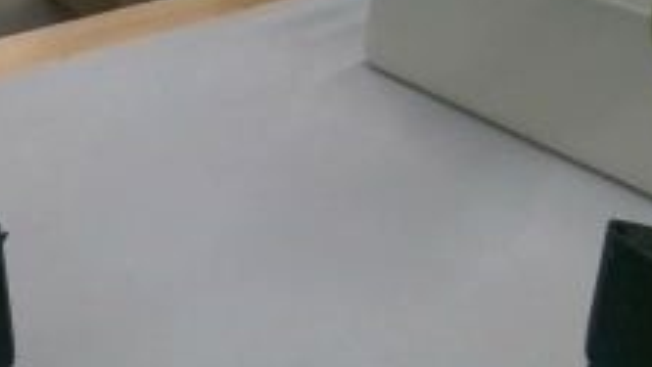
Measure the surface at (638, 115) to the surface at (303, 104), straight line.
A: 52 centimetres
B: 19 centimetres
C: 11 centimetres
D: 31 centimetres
B
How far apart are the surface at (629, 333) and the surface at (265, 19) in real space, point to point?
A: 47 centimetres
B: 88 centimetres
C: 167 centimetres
A
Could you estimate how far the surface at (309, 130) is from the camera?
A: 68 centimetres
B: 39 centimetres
B
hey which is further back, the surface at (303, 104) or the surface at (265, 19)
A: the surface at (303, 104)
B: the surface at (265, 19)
B
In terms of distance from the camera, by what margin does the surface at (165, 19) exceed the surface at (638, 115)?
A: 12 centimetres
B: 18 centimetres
B
